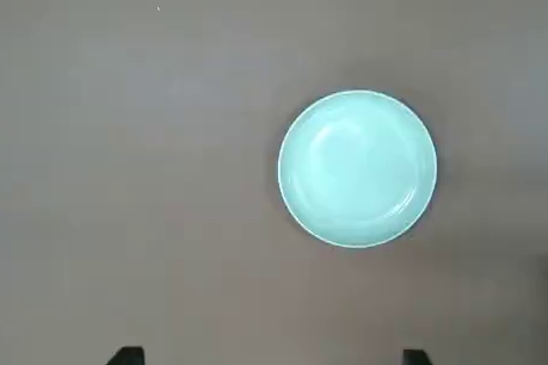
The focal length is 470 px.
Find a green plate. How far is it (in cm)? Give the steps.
Position in the image: (358, 154)
Edge pixels: (278, 168), (436, 168)
Span in the image = 436 - 278 = 158 px
True span ≈ 20.1 cm
Depth = focal length * true span / span in the image = 470 * 20.1 / 158 = 59.8 cm
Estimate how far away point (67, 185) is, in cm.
64.7
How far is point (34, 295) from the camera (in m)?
0.68
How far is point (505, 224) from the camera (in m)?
0.61
